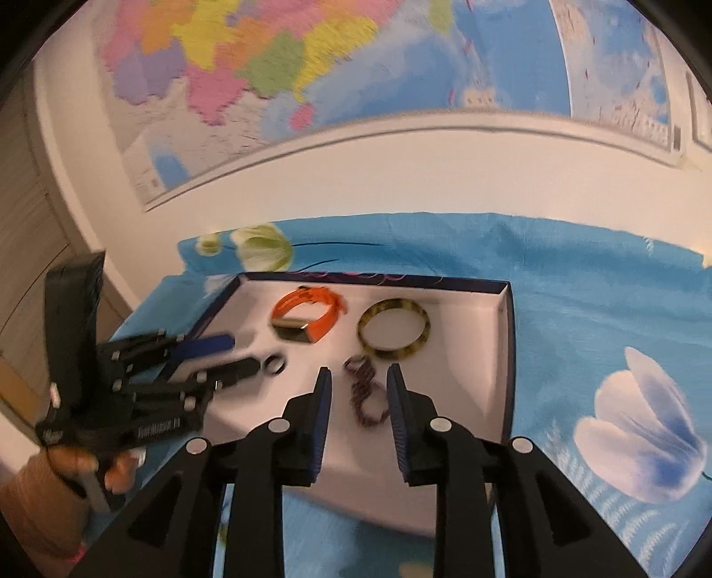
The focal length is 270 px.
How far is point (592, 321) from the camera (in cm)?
17.3
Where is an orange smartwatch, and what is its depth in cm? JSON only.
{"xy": [288, 328], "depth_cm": 23.5}
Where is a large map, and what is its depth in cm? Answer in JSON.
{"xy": [256, 93], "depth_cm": 23.1}
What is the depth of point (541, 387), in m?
0.155
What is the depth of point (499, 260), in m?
0.255
